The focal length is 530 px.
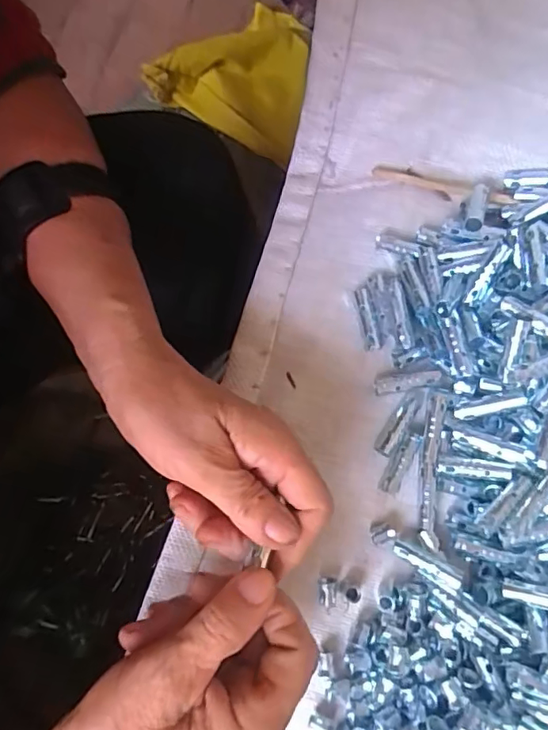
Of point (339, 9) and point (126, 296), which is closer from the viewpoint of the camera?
point (126, 296)

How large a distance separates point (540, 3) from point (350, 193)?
0.143m

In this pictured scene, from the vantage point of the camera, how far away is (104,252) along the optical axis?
272 mm

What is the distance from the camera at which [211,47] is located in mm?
851

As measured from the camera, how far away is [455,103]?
0.317 metres

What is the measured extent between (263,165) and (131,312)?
647mm

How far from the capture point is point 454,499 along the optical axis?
30.7 centimetres

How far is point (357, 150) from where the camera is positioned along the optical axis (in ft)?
1.159

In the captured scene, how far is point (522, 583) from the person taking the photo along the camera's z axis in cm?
27.7

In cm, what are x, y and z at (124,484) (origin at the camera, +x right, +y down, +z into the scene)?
(-17.7, 14.3, 63.2)

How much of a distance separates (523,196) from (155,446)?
0.273m

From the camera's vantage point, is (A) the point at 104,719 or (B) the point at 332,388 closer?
(A) the point at 104,719

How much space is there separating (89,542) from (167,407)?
0.459 m

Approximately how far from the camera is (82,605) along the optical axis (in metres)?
0.590

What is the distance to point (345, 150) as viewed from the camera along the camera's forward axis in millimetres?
354

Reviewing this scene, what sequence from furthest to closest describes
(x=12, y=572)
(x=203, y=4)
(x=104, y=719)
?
(x=203, y=4), (x=12, y=572), (x=104, y=719)

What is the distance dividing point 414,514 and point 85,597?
444 mm

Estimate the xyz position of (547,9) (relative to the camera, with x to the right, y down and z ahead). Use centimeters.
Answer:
(12.6, -16.3, 24.5)

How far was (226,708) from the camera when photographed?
0.681 feet

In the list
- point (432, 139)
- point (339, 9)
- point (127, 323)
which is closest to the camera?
point (127, 323)

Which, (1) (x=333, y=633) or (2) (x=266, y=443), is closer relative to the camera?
(2) (x=266, y=443)

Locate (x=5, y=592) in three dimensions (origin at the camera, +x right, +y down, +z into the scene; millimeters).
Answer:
(-292, 247, 577)

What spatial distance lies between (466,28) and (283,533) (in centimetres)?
26.7
